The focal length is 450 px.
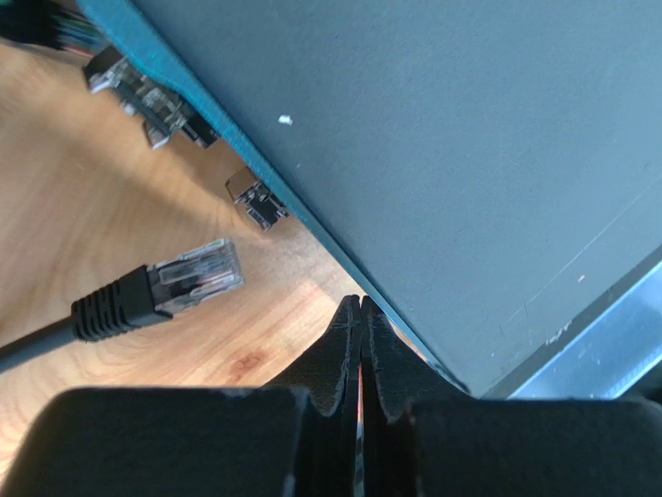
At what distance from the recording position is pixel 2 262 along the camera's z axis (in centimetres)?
11.4

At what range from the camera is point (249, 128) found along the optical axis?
11.4 centimetres

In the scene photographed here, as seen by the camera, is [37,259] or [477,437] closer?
[477,437]

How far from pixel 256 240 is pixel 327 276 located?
3.8 cm

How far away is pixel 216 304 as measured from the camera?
0.508 ft

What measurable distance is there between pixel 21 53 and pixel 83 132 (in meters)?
0.018

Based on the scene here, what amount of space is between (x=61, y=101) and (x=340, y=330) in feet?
0.260

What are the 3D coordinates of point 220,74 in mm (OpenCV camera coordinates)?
(-25, -39, 103)

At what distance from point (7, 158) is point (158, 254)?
43 mm

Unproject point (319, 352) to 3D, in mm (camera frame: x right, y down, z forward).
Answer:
(-2, 22, 97)

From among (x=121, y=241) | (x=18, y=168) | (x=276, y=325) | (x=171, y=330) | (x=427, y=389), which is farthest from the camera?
(x=276, y=325)

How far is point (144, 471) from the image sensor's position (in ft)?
0.100

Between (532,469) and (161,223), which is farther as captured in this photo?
(161,223)

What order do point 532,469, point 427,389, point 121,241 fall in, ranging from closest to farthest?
point 532,469, point 427,389, point 121,241

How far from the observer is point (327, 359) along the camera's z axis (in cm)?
9.1

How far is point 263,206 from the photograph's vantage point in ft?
0.453

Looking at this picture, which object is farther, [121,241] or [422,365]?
[121,241]

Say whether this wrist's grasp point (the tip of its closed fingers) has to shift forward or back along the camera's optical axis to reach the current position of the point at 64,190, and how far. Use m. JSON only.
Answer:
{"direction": "back", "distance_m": 0.039}

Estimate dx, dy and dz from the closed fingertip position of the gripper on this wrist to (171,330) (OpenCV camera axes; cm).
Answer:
(-6.4, 0.7, 0.4)

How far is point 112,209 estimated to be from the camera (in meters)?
0.118

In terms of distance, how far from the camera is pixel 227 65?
10.3cm

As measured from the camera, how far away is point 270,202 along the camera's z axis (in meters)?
0.138

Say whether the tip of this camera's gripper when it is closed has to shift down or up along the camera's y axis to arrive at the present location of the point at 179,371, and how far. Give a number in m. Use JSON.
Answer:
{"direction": "down", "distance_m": 0.024}

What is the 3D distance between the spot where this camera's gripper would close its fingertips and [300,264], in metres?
0.030

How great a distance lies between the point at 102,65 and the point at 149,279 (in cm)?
4.7

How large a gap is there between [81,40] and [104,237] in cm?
4.9

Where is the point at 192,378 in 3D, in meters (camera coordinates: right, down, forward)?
(-0.052, 0.049, 0.173)
